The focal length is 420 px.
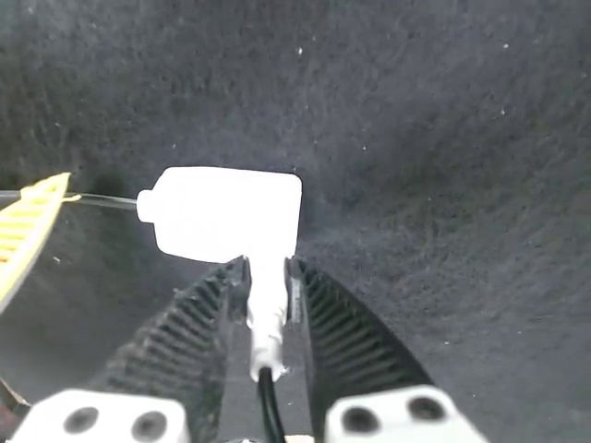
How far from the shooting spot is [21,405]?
0.25 m

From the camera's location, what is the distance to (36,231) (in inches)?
4.74

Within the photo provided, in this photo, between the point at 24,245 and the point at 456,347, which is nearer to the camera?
the point at 24,245

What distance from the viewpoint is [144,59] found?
12.4 cm

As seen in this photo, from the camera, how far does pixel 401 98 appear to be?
0.13 m

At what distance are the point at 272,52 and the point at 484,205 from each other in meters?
0.09

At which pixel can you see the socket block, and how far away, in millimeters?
(226, 213), 141 millimeters

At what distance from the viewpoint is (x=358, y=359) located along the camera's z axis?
0.09 meters

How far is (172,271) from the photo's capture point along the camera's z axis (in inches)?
6.88

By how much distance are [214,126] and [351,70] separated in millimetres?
46

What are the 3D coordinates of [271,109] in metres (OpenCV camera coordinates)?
(-0.006, -0.033, 0.131)

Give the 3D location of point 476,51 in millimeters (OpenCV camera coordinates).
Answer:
(52, -46, 118)

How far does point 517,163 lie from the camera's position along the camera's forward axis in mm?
137

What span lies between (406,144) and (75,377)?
0.676 ft

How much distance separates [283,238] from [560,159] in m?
0.09

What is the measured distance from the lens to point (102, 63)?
0.12 meters

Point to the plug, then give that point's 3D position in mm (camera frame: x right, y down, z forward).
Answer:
[268,318], at (-6, 29, 118)

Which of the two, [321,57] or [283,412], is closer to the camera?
[321,57]
